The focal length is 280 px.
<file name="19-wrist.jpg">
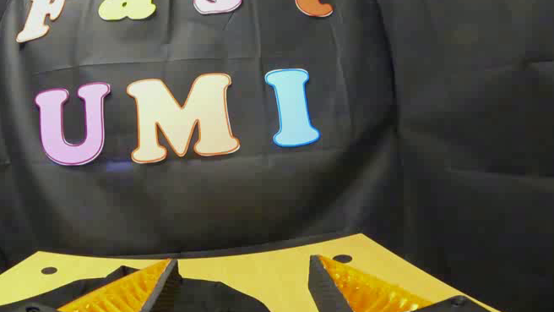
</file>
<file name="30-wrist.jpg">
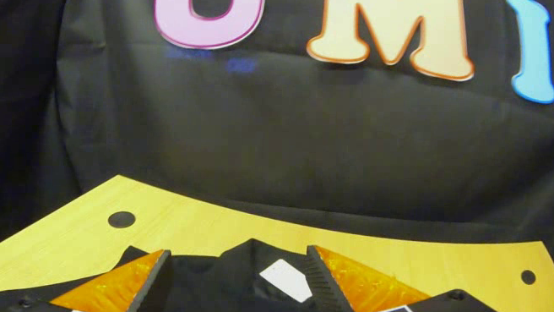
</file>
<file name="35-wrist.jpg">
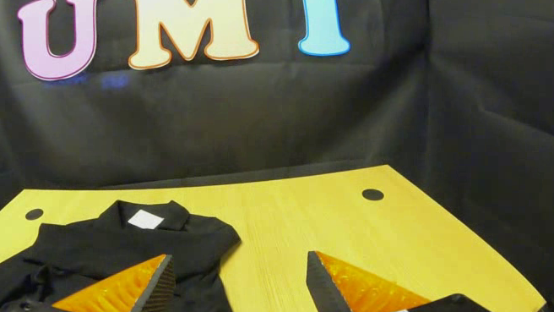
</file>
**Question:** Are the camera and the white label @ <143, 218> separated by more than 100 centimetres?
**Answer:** No

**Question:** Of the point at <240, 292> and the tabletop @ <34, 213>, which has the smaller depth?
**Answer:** The point at <240, 292>

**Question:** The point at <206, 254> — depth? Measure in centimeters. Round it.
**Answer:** Around 40 centimetres

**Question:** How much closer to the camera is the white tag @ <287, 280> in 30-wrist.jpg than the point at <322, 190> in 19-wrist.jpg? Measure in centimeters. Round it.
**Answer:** 61 centimetres

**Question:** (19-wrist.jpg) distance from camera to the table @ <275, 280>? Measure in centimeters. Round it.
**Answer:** Around 59 centimetres

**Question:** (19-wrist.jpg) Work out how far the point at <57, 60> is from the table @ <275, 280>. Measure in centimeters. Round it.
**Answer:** Around 108 centimetres

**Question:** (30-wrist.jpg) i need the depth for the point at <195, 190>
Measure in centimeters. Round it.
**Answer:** Around 64 centimetres

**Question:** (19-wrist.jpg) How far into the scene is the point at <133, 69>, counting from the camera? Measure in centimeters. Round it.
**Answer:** Around 80 centimetres

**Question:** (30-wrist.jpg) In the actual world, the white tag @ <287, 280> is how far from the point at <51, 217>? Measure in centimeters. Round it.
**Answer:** Around 43 centimetres

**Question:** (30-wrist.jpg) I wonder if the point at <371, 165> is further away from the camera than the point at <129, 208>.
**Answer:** Yes

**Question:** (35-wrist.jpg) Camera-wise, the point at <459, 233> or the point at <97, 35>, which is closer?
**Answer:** The point at <459, 233>

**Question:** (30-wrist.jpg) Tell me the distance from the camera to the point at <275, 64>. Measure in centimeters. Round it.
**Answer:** Around 51 centimetres

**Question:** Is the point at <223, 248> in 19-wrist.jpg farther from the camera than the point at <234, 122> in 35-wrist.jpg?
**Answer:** Yes

